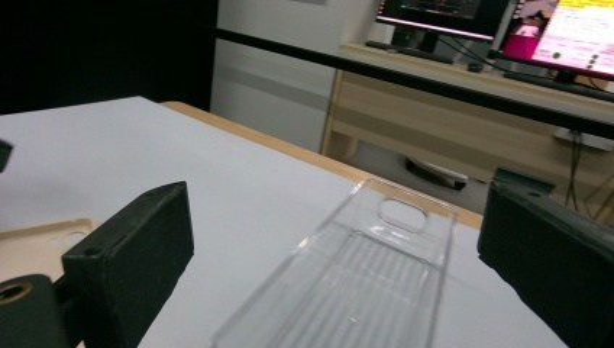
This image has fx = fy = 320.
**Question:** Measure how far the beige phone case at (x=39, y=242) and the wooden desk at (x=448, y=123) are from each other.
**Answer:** 1.413m

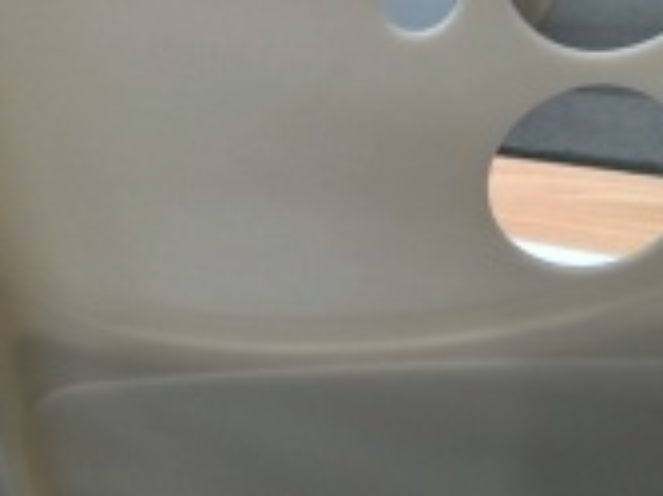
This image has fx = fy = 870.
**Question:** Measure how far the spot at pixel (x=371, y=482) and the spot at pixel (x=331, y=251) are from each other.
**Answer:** 0.024m

